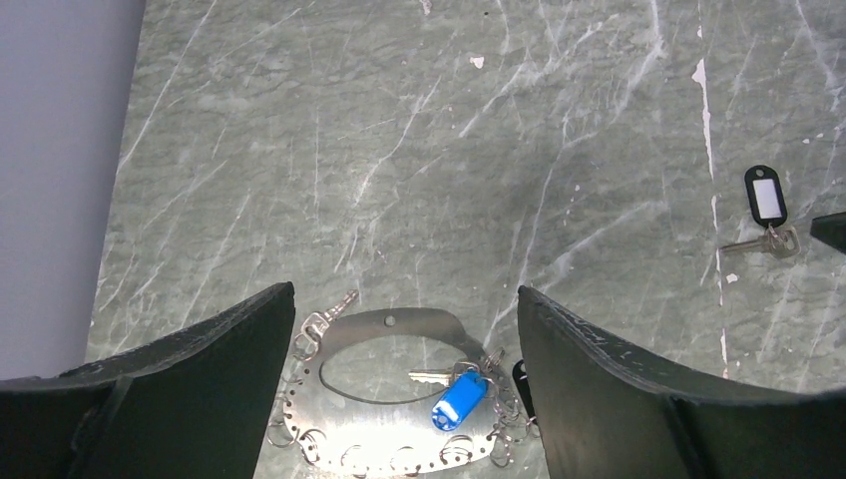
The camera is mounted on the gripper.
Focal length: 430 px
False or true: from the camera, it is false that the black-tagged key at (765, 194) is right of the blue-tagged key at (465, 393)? false
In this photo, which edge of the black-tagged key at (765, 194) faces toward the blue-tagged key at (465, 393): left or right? left
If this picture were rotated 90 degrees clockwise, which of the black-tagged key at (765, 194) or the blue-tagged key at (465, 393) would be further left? the blue-tagged key
